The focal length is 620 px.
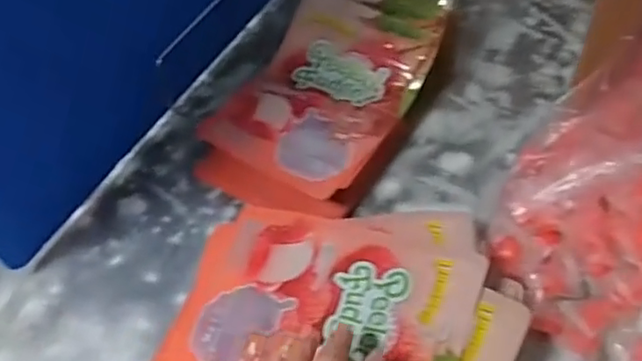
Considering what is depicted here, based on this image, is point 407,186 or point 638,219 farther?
point 407,186

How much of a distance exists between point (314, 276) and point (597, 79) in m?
0.280

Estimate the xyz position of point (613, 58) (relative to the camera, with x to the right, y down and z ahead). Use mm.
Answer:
(236, -98, 513)

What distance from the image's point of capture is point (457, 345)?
433mm

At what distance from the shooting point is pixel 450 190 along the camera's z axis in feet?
1.917

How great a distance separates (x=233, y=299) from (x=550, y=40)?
17.94 inches

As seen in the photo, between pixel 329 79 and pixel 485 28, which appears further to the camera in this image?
pixel 485 28

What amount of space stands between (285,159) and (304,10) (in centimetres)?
17.9

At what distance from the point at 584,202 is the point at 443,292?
16.5cm

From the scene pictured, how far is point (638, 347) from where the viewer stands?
1.556ft

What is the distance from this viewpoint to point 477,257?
1.550 ft

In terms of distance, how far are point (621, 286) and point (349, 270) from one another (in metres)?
0.210

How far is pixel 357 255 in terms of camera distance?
495mm

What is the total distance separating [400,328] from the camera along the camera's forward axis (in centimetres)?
44.2

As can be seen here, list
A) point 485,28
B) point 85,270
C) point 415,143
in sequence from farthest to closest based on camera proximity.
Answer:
point 485,28
point 415,143
point 85,270

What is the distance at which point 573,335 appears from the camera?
1.567 feet

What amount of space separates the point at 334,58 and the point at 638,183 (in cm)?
30.6

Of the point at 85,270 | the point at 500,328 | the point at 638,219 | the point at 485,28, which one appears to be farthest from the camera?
the point at 485,28

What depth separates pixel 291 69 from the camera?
654mm

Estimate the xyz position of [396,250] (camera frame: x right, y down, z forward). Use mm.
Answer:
(59, 56, 487)

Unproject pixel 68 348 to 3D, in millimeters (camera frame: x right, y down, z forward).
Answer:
(-214, 142, 513)

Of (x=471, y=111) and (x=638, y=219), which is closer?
(x=638, y=219)

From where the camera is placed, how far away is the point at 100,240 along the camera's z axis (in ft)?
1.889
